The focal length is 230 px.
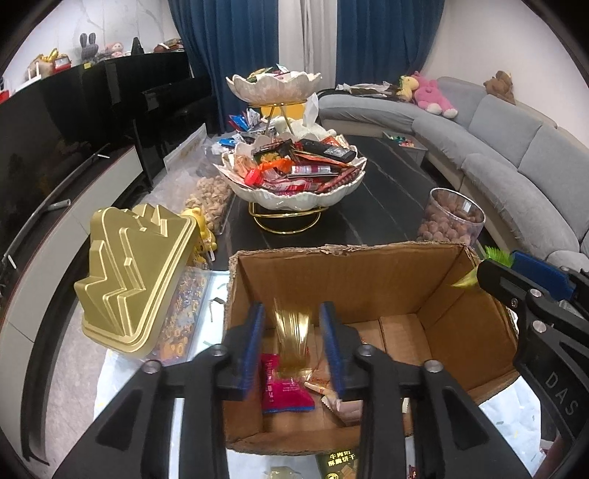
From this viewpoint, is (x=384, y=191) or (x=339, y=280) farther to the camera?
(x=384, y=191)

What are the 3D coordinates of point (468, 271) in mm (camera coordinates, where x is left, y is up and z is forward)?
(-183, -22, 181)

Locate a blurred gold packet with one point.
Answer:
(293,337)

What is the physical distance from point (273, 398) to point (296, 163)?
1.139ft

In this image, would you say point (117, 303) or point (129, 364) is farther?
point (129, 364)

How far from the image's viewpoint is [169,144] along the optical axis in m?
1.620

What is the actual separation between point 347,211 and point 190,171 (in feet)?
1.095

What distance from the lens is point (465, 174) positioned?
904 mm

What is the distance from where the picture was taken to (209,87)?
1.832m

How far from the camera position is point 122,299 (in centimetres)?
17.5

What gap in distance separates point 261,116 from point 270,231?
1.843 feet

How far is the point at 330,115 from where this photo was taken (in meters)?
1.492

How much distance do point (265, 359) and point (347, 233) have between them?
0.280 metres

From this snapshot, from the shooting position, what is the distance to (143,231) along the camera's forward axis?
8.63 inches

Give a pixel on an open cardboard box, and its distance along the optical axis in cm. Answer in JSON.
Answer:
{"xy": [331, 254], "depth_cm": 18.5}

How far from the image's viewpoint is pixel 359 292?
0.748 ft

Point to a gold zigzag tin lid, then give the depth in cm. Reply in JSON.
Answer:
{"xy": [133, 287], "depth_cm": 19.6}

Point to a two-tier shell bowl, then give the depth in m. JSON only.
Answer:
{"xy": [295, 195], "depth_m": 0.323}

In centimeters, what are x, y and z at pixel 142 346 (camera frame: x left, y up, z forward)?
(14.8, -9.6, 17.4)

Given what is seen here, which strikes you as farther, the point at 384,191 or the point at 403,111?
the point at 403,111

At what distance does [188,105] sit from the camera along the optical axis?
1494 mm

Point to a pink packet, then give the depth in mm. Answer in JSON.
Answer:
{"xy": [285, 392], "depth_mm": 199}
